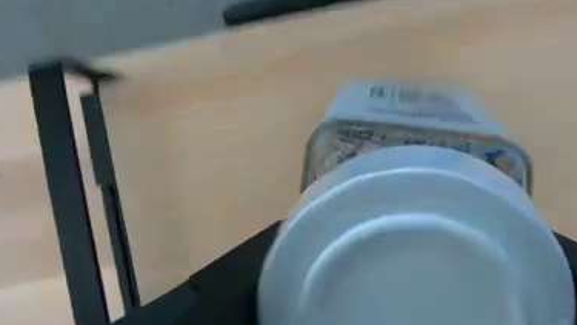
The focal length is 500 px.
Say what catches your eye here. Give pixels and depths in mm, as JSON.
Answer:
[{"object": "white-lidded jar", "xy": [417, 279], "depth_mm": 71}]

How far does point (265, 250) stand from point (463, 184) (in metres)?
0.036

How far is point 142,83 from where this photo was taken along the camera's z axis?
19.2cm

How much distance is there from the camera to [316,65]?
0.177 m

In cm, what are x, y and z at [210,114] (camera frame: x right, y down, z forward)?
(-2.8, -1.8, 18.6)

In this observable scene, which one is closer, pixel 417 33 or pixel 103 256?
pixel 417 33

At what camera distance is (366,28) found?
0.175m

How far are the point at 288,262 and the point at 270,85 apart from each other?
0.376 ft

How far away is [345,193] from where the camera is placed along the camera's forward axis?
2.83 inches

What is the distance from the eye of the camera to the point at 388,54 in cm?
17.2

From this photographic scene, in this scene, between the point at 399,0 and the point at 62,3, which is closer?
the point at 399,0

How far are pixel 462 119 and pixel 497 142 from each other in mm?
15

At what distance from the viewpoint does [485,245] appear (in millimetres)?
68

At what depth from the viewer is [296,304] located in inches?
2.95

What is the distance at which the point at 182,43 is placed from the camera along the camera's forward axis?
0.619 feet

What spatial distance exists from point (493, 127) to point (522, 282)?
0.051 m

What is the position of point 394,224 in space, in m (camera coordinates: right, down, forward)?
(0.015, 0.009, 0.070)

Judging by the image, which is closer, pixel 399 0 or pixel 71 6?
pixel 399 0
